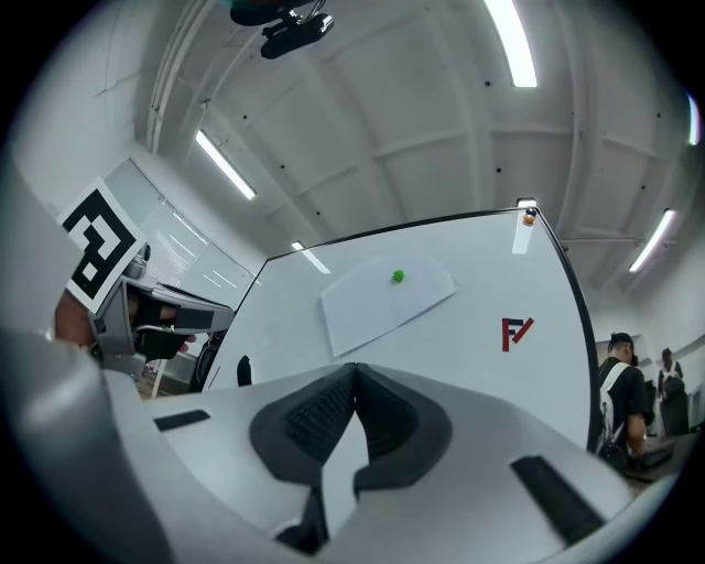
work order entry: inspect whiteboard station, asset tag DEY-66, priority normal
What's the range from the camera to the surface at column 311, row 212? 3307 mm
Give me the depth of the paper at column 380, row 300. 382 mm
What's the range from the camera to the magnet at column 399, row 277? 385 mm
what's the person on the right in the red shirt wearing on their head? the shirt is black, and they have a dark cap on
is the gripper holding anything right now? no, there's nothing held between its fingers.
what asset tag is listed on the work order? the asset tag listed is DEY-66.
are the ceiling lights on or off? they're on
